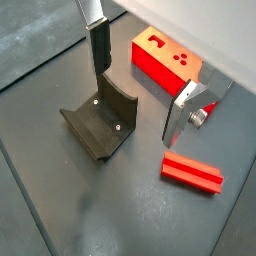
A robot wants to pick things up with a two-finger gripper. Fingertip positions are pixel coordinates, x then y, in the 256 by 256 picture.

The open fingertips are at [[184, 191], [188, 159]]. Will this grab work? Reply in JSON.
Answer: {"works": true}

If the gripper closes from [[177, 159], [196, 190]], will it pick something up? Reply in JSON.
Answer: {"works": false, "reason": "too_narrow"}

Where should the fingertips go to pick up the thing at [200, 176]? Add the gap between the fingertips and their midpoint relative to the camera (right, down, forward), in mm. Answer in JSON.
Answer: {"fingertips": [[184, 150], [190, 202]], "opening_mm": 78, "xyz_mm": [117, 66, 293]}

